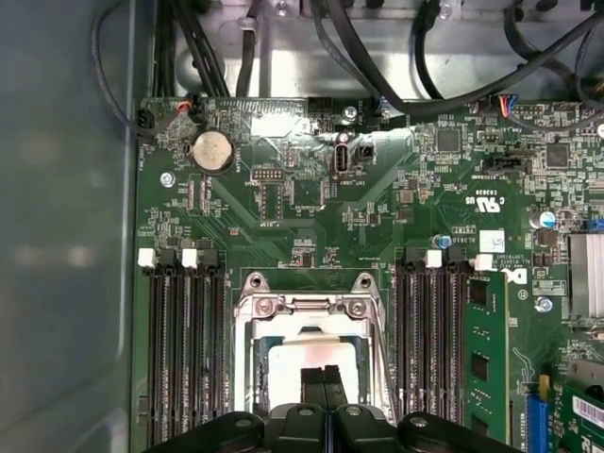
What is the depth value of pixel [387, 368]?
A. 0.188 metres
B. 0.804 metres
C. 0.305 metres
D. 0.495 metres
A
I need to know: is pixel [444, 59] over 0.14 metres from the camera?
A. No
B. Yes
B
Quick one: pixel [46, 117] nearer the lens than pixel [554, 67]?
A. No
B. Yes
B
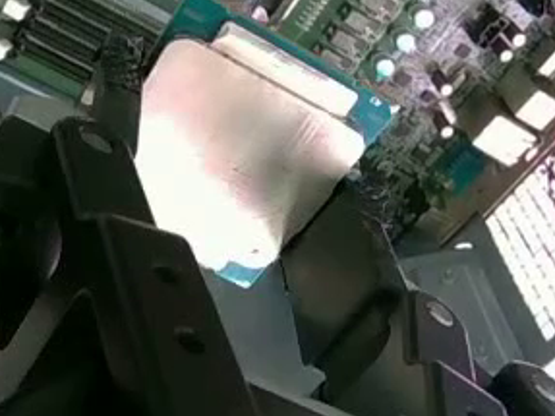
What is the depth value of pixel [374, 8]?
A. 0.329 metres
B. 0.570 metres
A
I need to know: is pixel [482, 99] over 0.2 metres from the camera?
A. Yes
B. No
A
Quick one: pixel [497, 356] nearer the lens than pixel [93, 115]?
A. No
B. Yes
A
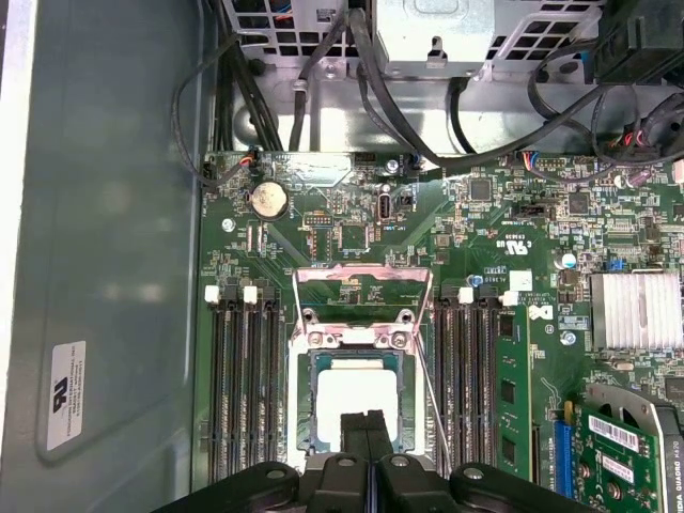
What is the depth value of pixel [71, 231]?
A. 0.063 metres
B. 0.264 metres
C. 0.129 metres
C
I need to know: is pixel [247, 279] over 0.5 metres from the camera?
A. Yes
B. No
B
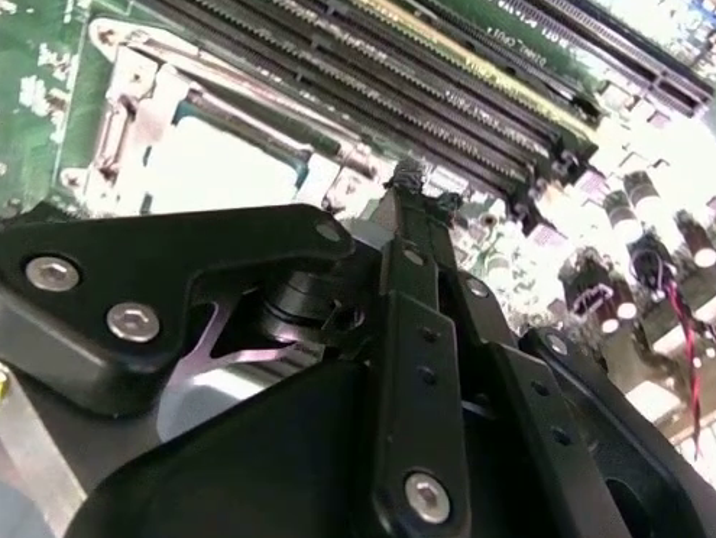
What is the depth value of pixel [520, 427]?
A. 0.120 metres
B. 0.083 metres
B
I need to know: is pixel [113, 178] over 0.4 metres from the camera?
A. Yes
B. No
B
